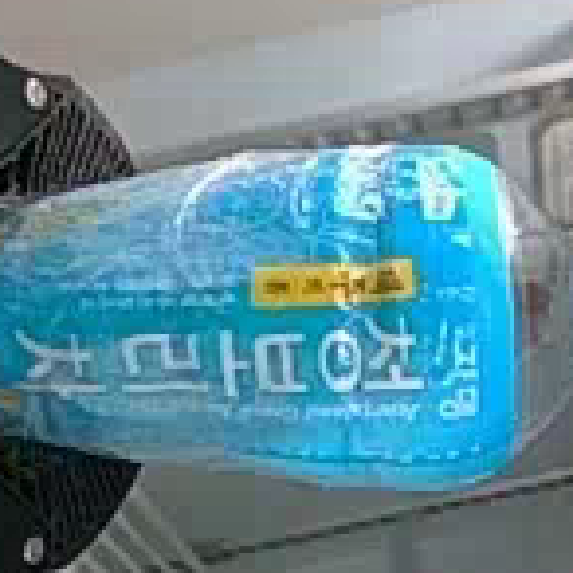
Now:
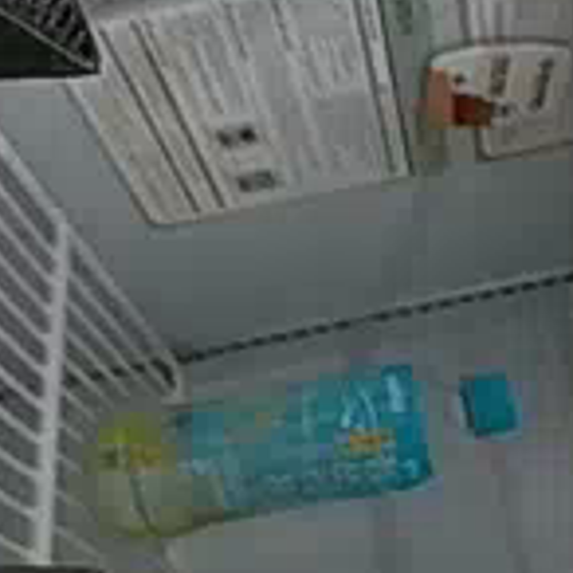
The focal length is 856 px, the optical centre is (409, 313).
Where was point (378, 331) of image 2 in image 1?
[427, 525]
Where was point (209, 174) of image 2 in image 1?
hidden
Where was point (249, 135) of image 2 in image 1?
hidden
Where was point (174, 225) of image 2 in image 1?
hidden
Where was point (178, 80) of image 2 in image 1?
hidden
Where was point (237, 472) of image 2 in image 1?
out of view
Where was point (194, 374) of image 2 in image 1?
out of view
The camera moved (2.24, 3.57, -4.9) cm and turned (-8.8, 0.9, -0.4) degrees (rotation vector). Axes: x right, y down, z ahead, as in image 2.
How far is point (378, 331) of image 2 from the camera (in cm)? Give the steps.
Match in image 1: (427, 525)
Lens distortion: small
Without the rotation = (427, 525) rotated by (8.8, -0.9, 0.4) degrees = (412, 390)
Disparity in y = 390 − 331 = 59 px
Pixels from centre = 390 − 313 = 77 px
Depth = (focal length × move down − pixels from centre × move ahead) ÷ disparity = (856 × 3.57 − 77 × (-4.9)) ÷ 59 = (3055.92 − (-377.3)) ÷ 59 = 3433.22 ÷ 59 = 58.2 cm
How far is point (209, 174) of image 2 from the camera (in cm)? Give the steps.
Match in image 1: hidden, so can't triangulate
Depth ≈ 43.5 cm
